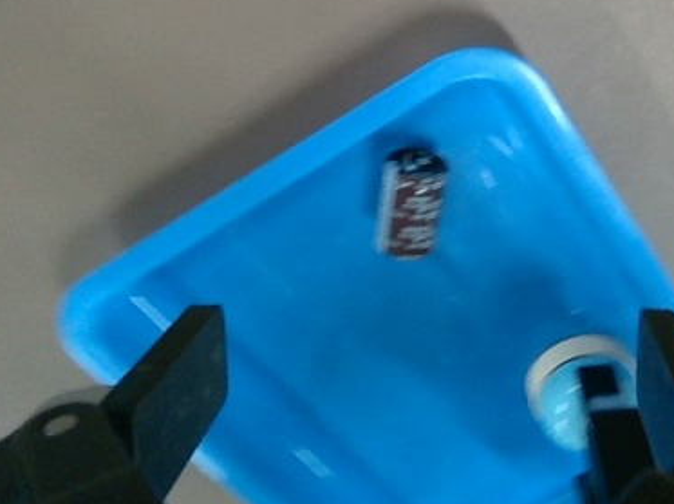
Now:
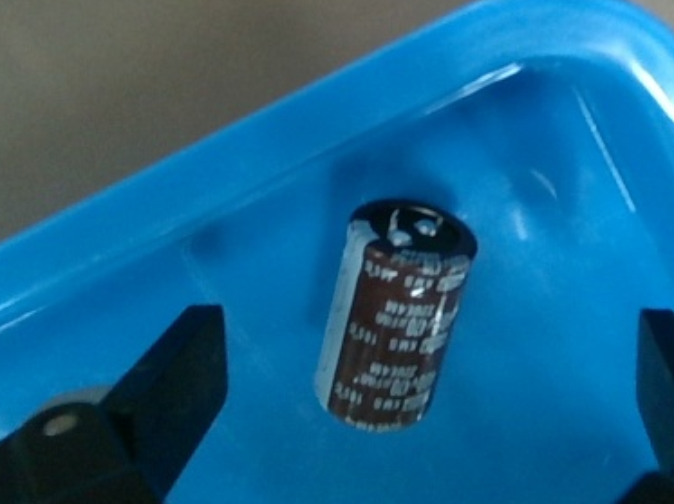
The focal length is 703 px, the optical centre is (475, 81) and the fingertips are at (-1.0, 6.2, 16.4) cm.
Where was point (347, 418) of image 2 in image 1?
[392, 255]
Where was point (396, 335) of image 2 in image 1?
[413, 212]
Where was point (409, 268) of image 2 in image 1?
[417, 180]
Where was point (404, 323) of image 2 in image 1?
[417, 206]
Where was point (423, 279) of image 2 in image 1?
[424, 185]
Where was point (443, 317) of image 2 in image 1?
[436, 201]
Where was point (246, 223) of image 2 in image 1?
[331, 169]
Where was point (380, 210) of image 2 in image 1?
[399, 154]
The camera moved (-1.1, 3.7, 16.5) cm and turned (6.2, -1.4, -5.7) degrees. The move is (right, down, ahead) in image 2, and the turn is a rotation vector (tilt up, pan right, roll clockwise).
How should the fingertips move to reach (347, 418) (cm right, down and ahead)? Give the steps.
Match in image 1: (392, 255)
Lens distortion: small
Without the rotation = (392, 255) rotated by (-6.2, 1.4, 5.7) degrees = (386, 329)
Parallax in y = 329 - 418 = -89 px
Pixels from centre = 329 - 81 = 248 px
Depth = (focal length · move down - pixels from centre · move ahead) / parallax = (703 · 3.7 - 248 · 16.5) / (-89) = (2601.1 - 4092) / (-89) = -1490.9 / (-89) = 16.8 cm
Right of the camera = (x - centre x) · depth / focal length = (347 - 475) · 16.8 / 703 = -3.1 cm
Down from the camera = (y - centre y) · depth / focal length = (418 - 81) · 16.8 / 703 = 8.1 cm
From the fingertips = (right, down, depth) - fingertips = (-3.1, 8.1, 16.8) - (-1.0, 6.2, 16.4) = (-2.1, 1.9, 0.4) cm
Between the fingers? no
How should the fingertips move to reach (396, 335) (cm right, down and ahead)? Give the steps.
Match in image 1: (413, 212)
Lens distortion: small
Without the rotation = (413, 212) rotated by (-6.2, 1.4, 5.7) degrees = (412, 286)
Parallax in y = 286 - 335 = -49 px
Pixels from centre = 286 - 81 = 205 px
Depth = (focal length · move down - pixels from centre · move ahead) / parallax = (703 · 3.7 - 205 · 16.5) / (-49) = (2601.1 - 3382.5) / (-49) = -781.4 / (-49) = 15.9 cm
Right of the camera = (x - centre x) · depth / focal length = (396 - 475) · 15.9 / 703 = -1.8 cm
Down from the camera = (y - centre y) · depth / focal length = (335 - 81) · 15.9 / 703 = 5.7 cm
From the fingertips = (right, down, depth) - fingertips = (-1.8, 5.7, 15.9) - (-1.0, 6.2, 16.4) = (-0.8, -0.5, -0.5) cm
Between the fingers? yes
